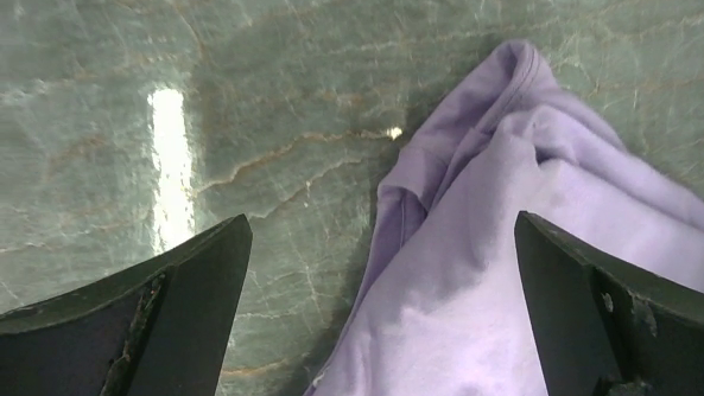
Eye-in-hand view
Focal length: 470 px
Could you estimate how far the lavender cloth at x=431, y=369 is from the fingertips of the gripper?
0.096 metres.
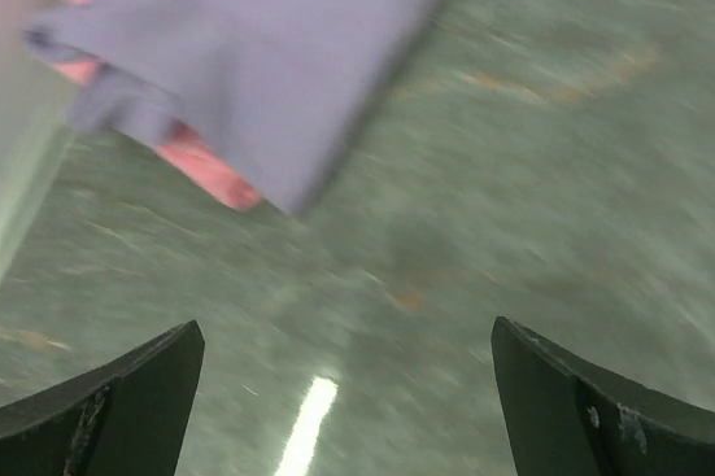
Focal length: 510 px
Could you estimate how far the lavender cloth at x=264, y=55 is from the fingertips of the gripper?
0.215 metres.
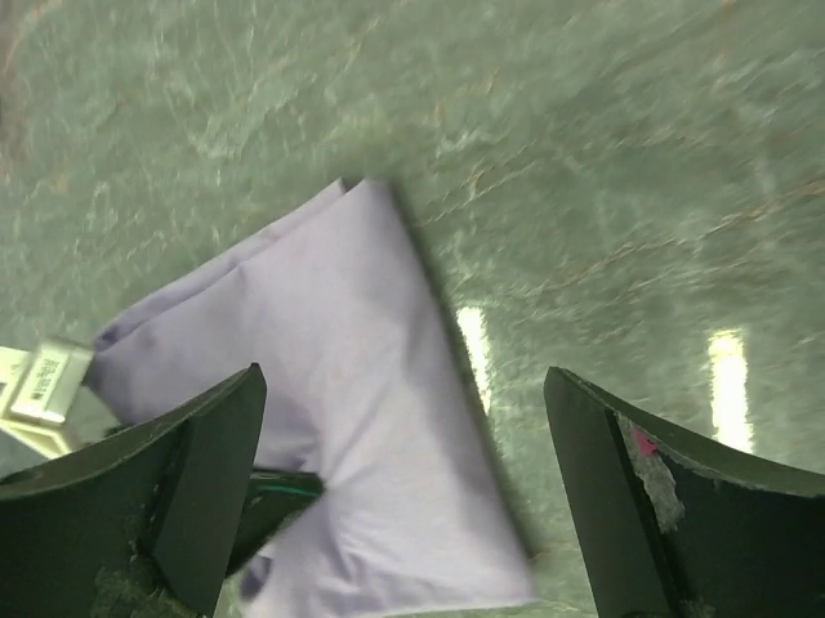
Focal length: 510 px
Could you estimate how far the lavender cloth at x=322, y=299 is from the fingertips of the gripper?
0.182 metres.
